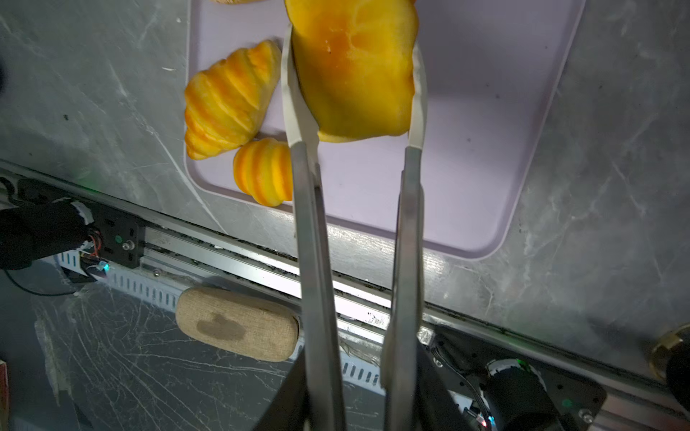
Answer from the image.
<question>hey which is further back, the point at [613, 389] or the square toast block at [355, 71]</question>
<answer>Probably the point at [613, 389].</answer>
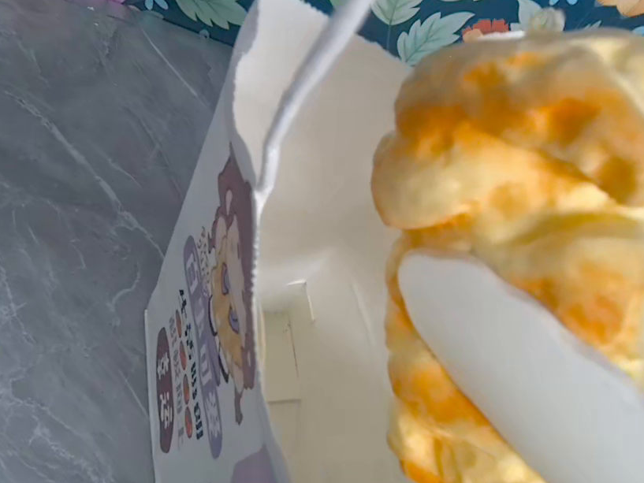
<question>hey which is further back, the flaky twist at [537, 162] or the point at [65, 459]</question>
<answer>Probably the point at [65, 459].</answer>
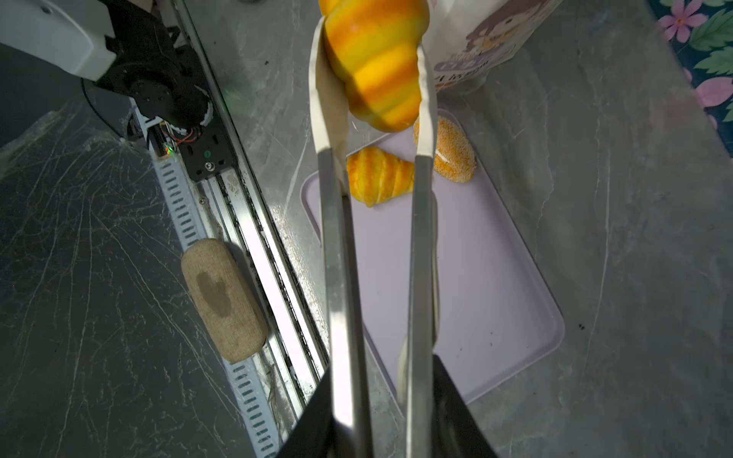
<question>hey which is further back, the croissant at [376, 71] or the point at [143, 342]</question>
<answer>Probably the point at [143, 342].</answer>
